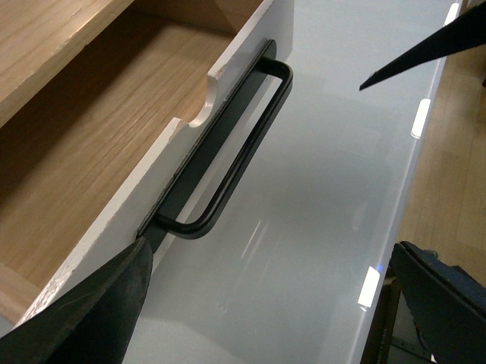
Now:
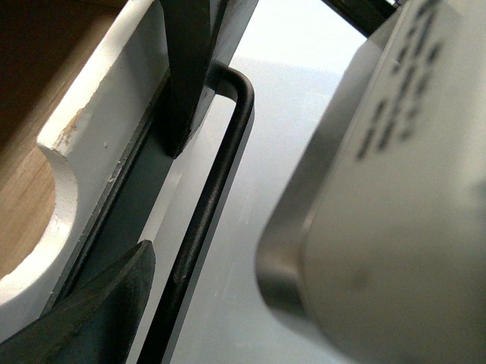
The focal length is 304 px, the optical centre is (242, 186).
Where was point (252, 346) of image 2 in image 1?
[232, 238]
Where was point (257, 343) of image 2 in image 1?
[235, 236]
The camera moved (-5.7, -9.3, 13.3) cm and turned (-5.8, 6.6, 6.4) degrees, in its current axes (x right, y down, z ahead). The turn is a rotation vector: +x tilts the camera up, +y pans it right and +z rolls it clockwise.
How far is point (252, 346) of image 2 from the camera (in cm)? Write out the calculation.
Match in image 1: (232, 238)
Lens distortion: small
Corrected for the turn = (232, 238) rotated by (5.8, -6.6, -6.4) degrees = (201, 210)
Shift in y = 210 − 346 = -136 px
Pixels from centre = 210 − 186 = 24 px
Depth = (focal length × move down − pixels from centre × move ahead) ÷ shift = (304 × (-9.3) − 24 × 13.3) ÷ (-136) = (-2827.2 − 319.2) ÷ (-136) = -3146.4 ÷ (-136) = 23.1 cm
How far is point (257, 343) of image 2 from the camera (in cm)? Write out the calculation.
Match in image 1: (235, 236)
Lens distortion: small
Corrected for the turn = (235, 236) rotated by (5.8, -6.6, -6.4) degrees = (204, 208)
Shift in y = 208 − 343 = -135 px
Pixels from centre = 208 − 186 = 22 px
Depth = (focal length × move down − pixels from centre × move ahead) ÷ shift = (304 × (-9.3) − 22 × 13.3) ÷ (-135) = (-2827.2 − 292.6) ÷ (-135) = -3119.8 ÷ (-135) = 23.1 cm
